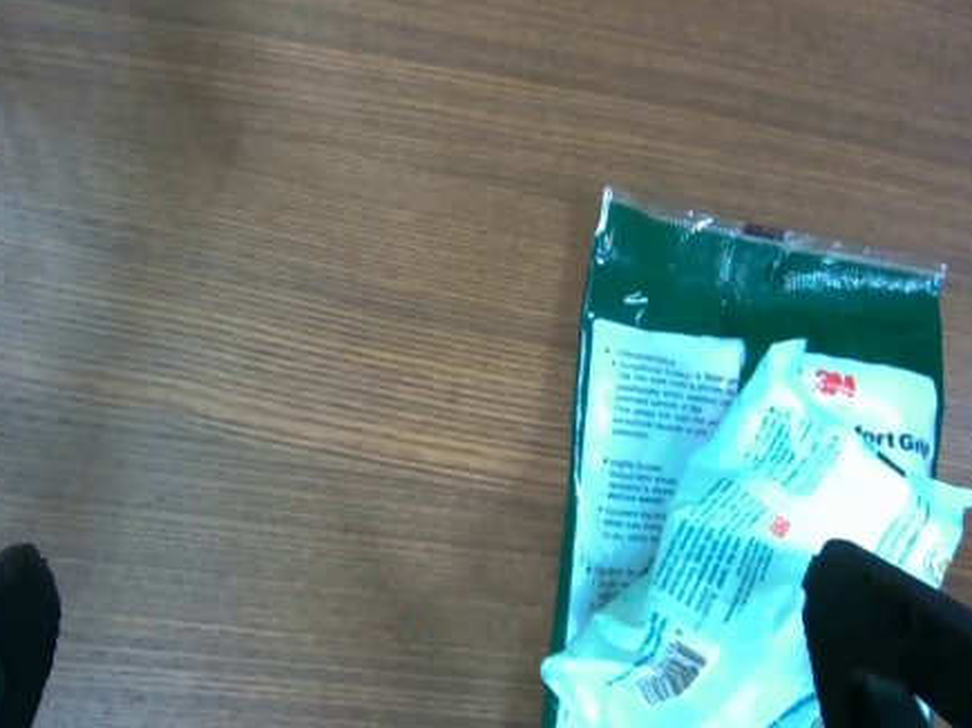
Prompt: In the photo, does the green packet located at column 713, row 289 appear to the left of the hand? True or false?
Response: False.

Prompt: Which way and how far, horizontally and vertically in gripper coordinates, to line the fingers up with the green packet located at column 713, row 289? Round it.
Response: Right by 4 inches / down by 1 inch.

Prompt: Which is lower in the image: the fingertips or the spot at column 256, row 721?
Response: The spot at column 256, row 721 is lower in the image.

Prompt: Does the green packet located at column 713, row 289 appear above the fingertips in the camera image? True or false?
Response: True.

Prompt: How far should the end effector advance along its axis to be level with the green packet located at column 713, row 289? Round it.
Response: 6 inches.

